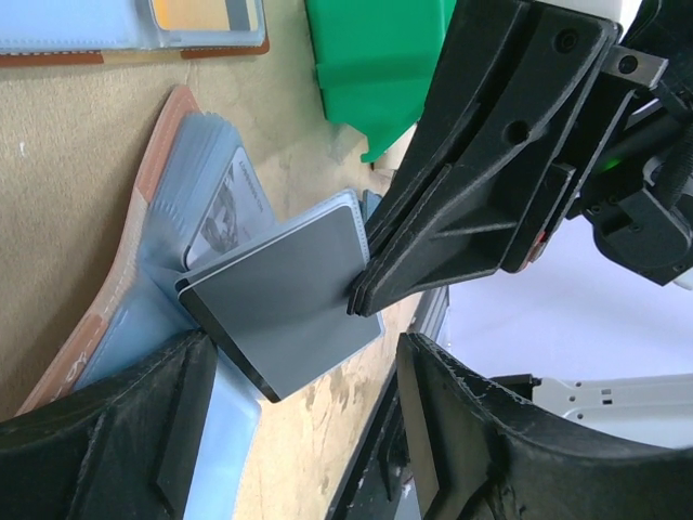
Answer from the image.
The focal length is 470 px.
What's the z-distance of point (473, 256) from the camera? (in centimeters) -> 20.1 centimeters from the camera.
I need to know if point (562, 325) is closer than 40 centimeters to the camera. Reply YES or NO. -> NO.
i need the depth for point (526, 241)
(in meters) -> That's 0.200 meters.
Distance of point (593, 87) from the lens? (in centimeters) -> The depth is 17.9 centimeters.
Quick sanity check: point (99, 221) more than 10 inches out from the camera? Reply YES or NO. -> NO.
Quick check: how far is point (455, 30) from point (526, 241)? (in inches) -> It comes to 3.5 inches.
